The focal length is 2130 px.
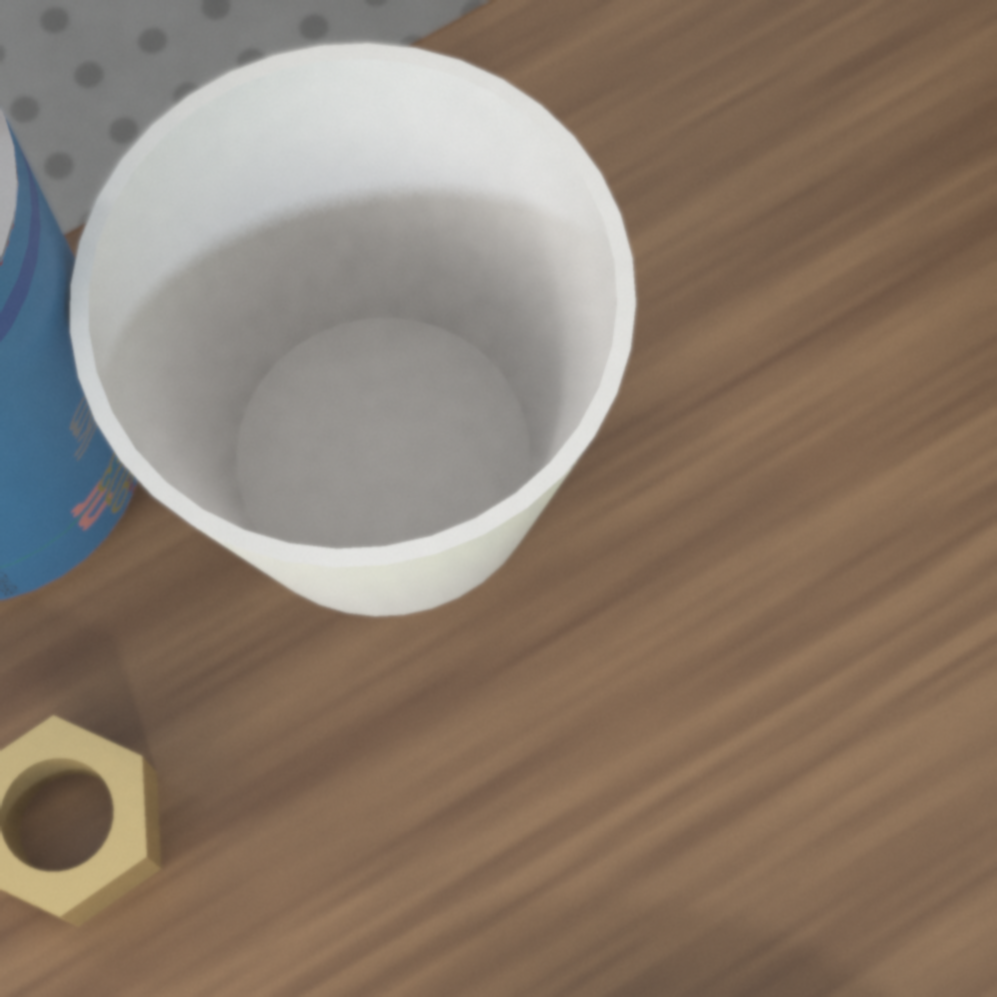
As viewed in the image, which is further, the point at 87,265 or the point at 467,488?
the point at 467,488

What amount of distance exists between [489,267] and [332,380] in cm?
4.5

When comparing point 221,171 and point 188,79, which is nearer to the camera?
point 221,171

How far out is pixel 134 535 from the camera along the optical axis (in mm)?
422

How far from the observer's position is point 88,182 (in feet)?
3.789

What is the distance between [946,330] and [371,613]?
0.429 feet

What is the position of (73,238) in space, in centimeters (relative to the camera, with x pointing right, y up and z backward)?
(-8.8, 5.4, -44.2)

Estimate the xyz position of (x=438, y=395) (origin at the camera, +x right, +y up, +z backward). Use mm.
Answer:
(-12, 21, -426)

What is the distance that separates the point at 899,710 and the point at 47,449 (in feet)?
0.553

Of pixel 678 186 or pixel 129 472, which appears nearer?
pixel 129 472

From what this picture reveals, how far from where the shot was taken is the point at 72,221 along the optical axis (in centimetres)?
114.8

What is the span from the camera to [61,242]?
0.350m

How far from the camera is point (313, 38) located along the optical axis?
3.872 ft

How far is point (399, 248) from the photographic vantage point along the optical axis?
0.408 m

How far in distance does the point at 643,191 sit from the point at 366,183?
3.02 inches

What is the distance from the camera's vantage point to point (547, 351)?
398 mm

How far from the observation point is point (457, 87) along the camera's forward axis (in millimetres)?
360

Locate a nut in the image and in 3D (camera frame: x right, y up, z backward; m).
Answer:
[126,836], at (-0.068, -0.062, -0.387)
